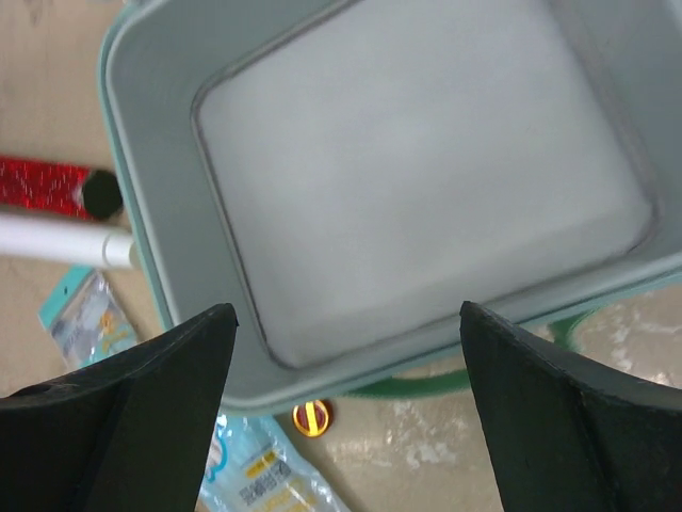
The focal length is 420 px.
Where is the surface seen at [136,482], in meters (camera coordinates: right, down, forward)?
(-0.042, 0.044, 0.082)

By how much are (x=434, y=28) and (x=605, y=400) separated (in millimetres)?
245

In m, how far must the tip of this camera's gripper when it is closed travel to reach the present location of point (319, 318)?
0.116

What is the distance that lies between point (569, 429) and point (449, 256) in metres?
0.168

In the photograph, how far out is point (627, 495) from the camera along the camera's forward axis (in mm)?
64

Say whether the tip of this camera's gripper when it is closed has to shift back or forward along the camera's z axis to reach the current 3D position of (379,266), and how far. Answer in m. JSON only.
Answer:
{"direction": "forward", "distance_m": 0.103}

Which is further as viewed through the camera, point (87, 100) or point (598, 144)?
point (87, 100)

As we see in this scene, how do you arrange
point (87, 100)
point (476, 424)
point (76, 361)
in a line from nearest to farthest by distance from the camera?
point (476, 424)
point (76, 361)
point (87, 100)

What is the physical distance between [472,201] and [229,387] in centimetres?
16.7

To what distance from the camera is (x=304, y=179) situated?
0.271 meters

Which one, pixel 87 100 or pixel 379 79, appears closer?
pixel 379 79

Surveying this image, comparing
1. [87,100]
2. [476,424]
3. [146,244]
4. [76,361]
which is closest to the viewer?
[146,244]

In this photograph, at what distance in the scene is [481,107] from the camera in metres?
0.241

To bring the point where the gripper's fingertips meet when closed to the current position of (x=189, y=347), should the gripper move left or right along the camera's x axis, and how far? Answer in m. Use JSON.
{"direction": "left", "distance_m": 0.040}

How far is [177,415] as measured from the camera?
0.330ft

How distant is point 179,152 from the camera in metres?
0.269

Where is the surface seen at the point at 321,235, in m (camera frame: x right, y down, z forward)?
(-0.018, -0.017, 0.265)

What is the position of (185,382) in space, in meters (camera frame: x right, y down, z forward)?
(-0.041, 0.030, 0.105)

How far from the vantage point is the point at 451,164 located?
24.3cm

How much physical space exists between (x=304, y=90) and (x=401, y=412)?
213 mm

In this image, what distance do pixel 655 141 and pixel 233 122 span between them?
9.95 inches

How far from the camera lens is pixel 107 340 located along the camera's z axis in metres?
0.301

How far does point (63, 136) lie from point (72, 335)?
16.6 cm

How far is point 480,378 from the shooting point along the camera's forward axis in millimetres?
128

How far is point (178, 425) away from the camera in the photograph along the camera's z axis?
0.101 m

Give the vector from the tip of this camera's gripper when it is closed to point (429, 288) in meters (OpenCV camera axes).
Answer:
(0.048, -0.003, 0.093)

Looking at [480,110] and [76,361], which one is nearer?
[480,110]
